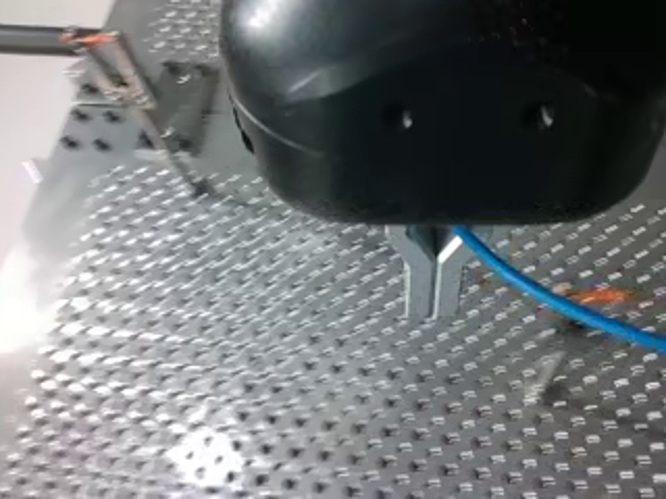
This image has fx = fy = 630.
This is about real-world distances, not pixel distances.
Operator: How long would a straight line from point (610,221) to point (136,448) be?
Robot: Around 37.6 cm.
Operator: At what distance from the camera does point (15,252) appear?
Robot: Around 52.2 cm.
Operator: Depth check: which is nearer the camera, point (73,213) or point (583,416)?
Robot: Point (583,416).
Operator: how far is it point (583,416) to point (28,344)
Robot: Around 39.7 cm.
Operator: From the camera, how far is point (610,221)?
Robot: Around 46.6 cm.
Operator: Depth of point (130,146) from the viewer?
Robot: Around 55.9 cm.
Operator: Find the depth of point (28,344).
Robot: Around 48.4 cm.
